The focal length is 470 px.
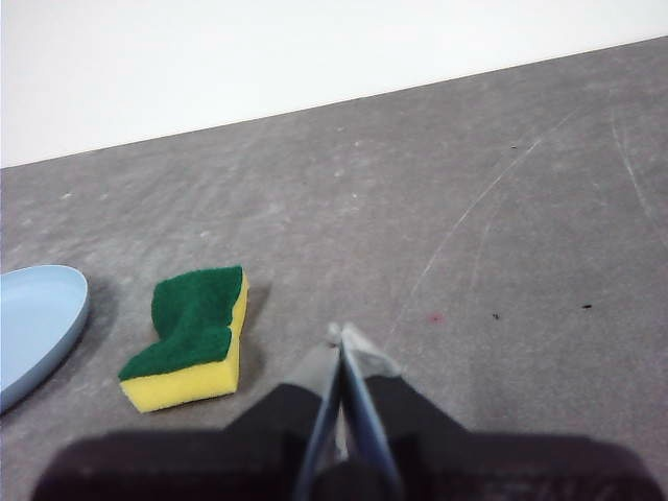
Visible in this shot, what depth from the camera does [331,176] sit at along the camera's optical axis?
1.739 feet

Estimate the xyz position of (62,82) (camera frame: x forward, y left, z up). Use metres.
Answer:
(0.796, 0.472, 0.280)

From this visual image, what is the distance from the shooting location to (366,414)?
89 millimetres

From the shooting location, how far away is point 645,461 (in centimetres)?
20.6

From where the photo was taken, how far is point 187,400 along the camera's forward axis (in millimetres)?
284

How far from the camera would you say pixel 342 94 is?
764 mm

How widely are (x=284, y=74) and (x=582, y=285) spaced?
59.7 cm

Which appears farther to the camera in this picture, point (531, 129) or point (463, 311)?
point (531, 129)

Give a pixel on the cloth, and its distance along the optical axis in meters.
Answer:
[195,336], 0.294 meters

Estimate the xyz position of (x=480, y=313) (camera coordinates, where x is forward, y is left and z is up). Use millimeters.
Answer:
(303, -89, -42)

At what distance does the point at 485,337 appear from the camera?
0.28 m

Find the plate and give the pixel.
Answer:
[37, 323]

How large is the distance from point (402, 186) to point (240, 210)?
0.578 ft

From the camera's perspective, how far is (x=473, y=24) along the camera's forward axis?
690 millimetres

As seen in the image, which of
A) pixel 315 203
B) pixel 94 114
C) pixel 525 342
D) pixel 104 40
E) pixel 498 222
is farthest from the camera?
pixel 94 114

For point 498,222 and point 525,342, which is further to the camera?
point 498,222

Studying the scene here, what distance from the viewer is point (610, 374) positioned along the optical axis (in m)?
0.25

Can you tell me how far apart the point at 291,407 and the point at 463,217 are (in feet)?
1.10

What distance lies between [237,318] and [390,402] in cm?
25.7
